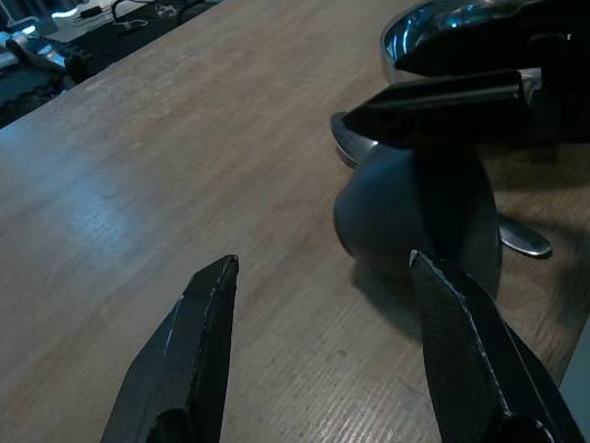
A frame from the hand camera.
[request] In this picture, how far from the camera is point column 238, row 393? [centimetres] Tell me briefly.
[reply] The range from the camera to point column 238, row 393 is 22.3 centimetres.
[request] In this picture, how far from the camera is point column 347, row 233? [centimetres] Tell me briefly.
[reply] The camera sees point column 347, row 233 at a depth of 23.2 centimetres.
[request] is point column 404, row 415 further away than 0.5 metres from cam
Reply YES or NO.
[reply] NO.
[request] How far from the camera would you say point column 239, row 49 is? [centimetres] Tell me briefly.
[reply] Point column 239, row 49 appears at a camera distance of 55.9 centimetres.
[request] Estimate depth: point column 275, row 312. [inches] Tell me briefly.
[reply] From the lens, point column 275, row 312 is about 9.9 inches away.
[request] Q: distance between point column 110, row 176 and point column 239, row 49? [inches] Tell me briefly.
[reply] As the crow flies, point column 110, row 176 to point column 239, row 49 is 9.9 inches.
